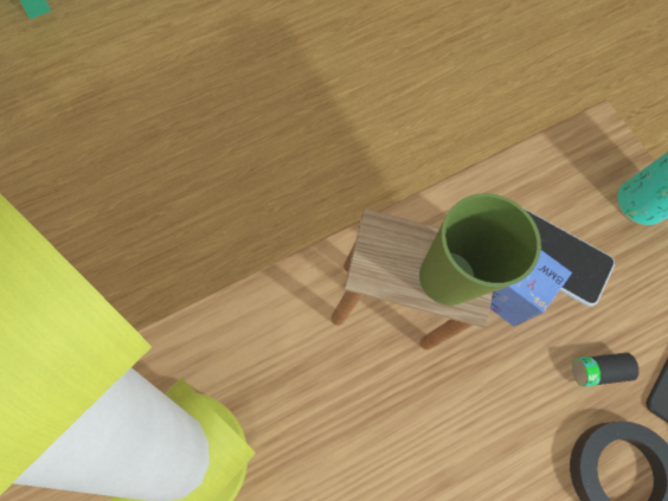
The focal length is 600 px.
the spot at 367,213 or the spot at 141,326 nearer camera: the spot at 367,213
depth to the spot at 45,233: 136.9 cm
depth reading for the spot at 316,353: 71.3 cm
deeper of the spot at 565,485 and the spot at 6,209: the spot at 565,485
Distance (the spot at 316,353, the spot at 367,213): 20.1 cm
Distance (the spot at 6,209, the spot at 565,485): 69.3 cm
